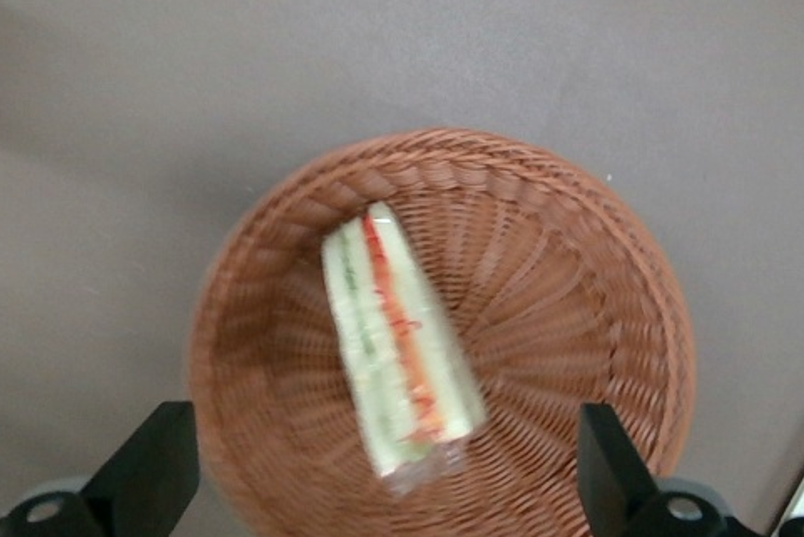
The basket at pixel (x=589, y=298) would fall on which page of a book spread, right or left, if the image is printed as-is?
Answer:
Right.
If the photo were rotated 360 degrees, which side would the basket at pixel (x=589, y=298) end up on, right or left?
Answer:
Right.
